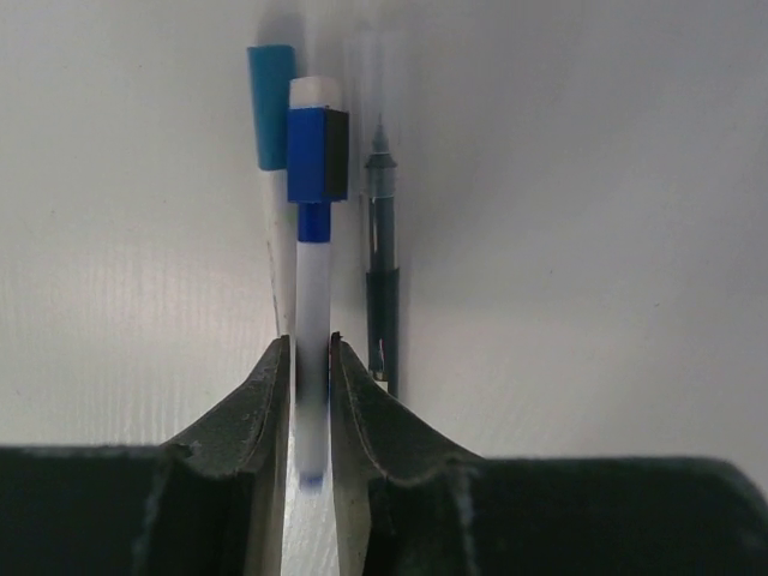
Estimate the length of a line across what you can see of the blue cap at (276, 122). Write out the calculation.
Actual span ≈ 3.0 cm
Edges: (270, 45), (281, 168)
Span in the image = √((281 - 270)² + (168 - 45)²) = 123 px
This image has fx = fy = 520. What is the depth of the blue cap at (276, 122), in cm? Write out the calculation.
Depth = focal length · actual span / span in the image = 520 · 3.0 / 123 = 12.7 cm
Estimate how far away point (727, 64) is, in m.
0.12
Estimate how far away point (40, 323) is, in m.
0.19
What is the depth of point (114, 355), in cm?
19.0
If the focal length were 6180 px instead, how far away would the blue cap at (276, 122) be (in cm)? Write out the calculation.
Depth = focal length · actual span / span in the image = 6180 · 3.0 / 123 = 150.7 cm
